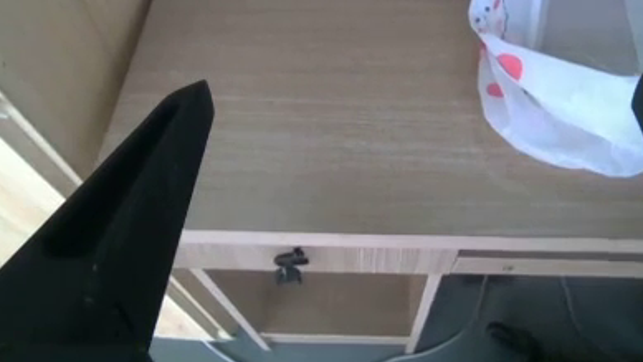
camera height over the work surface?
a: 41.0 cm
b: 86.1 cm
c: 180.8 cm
a
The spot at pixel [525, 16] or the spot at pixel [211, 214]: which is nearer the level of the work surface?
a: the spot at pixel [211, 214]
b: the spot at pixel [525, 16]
a
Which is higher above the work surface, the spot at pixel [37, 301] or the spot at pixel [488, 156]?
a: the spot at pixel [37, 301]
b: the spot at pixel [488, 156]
a
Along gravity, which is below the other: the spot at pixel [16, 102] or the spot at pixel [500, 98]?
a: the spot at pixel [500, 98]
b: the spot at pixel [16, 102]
a
